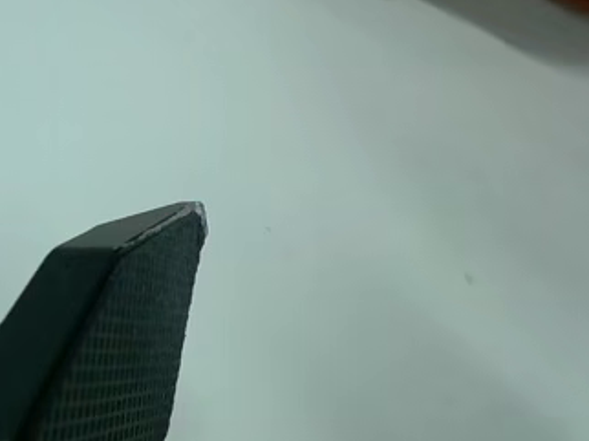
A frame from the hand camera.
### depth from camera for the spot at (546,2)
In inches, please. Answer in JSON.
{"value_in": 9.0}

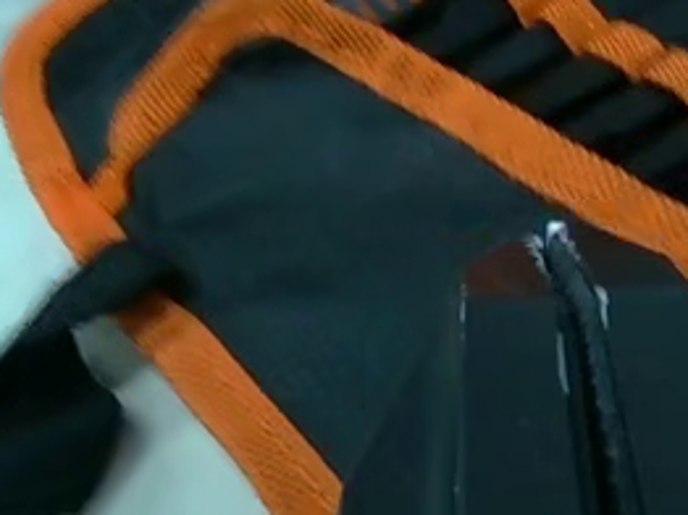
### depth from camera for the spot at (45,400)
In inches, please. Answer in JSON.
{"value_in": 5.9}

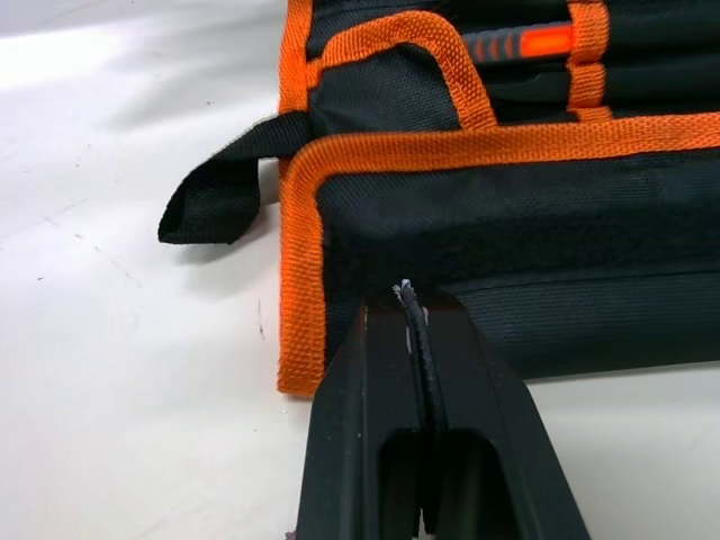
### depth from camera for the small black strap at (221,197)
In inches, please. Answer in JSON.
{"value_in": 4.7}

